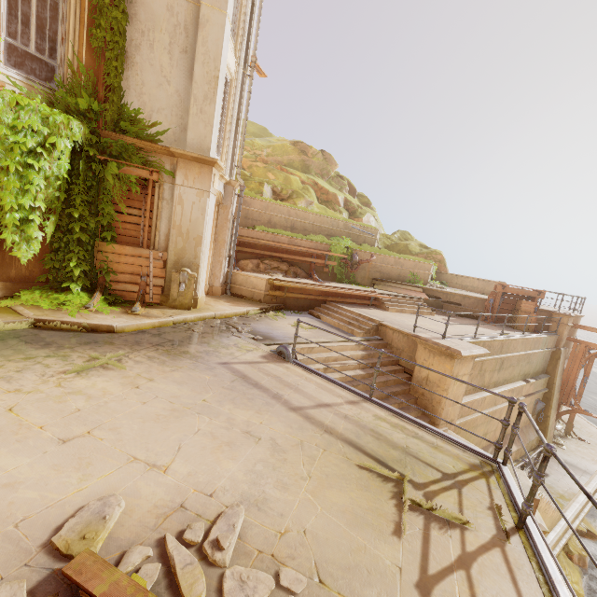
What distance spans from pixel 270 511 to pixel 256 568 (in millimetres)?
542

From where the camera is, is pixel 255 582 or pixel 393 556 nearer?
pixel 255 582

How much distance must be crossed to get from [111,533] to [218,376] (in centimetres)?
313

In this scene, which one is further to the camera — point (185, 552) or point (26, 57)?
point (26, 57)

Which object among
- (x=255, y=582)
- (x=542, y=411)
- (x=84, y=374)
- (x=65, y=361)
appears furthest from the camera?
(x=542, y=411)

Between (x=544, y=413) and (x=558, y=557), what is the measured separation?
685cm

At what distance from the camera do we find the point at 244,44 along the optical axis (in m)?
10.6

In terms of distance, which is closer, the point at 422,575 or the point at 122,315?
the point at 422,575

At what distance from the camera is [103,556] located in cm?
229

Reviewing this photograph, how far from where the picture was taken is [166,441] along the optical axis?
3627 millimetres

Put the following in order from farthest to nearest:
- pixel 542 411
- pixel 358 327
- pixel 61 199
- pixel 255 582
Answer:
1. pixel 542 411
2. pixel 358 327
3. pixel 61 199
4. pixel 255 582

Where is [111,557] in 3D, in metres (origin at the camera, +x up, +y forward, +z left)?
(-1.99, 2.29, 1.43)

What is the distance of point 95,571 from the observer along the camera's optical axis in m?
2.08

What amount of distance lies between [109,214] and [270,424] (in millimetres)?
7624

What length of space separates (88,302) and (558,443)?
74.1 feet

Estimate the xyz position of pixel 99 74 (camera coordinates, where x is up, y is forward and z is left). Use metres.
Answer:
(5.78, 7.69, 5.13)

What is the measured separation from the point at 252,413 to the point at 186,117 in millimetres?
8440

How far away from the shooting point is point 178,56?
324 inches

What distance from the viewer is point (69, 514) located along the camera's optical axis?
255 cm

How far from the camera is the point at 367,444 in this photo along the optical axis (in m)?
4.27

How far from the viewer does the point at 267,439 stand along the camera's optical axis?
3.99 meters

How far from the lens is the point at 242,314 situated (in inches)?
409

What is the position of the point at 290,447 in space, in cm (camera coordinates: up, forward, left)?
(-196, 392, 10)
